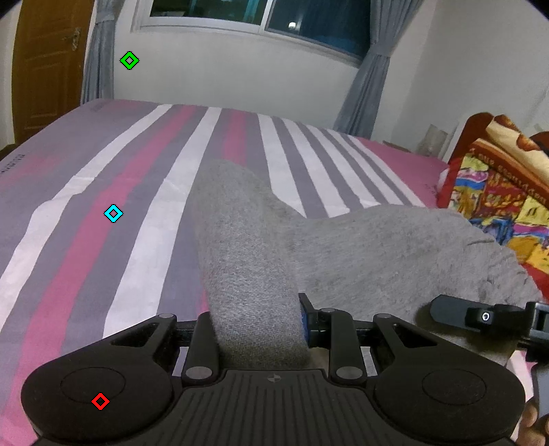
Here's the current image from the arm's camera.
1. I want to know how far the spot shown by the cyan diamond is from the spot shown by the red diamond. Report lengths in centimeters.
36 cm
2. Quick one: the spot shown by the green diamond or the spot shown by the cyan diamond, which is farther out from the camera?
the spot shown by the green diamond
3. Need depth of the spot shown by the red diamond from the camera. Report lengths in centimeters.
4 cm
